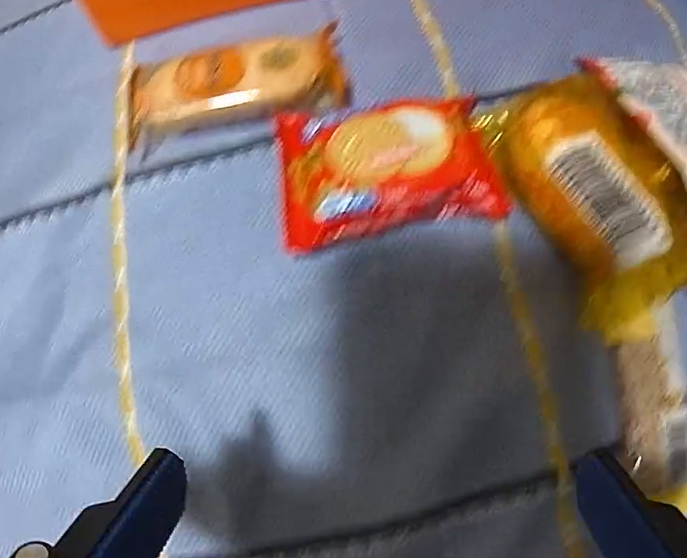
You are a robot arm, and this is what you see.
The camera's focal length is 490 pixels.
**Question:** At what distance from the camera does pixel (x=508, y=296) appear?
**Answer:** Looks like 18.0 cm.

**Question:** At what distance from the camera does pixel (x=435, y=78) appear?
**Answer:** Looks like 21.2 cm.

**Question:** At what distance from the camera does pixel (x=163, y=524) appear?
**Answer:** Looks like 9.2 cm.

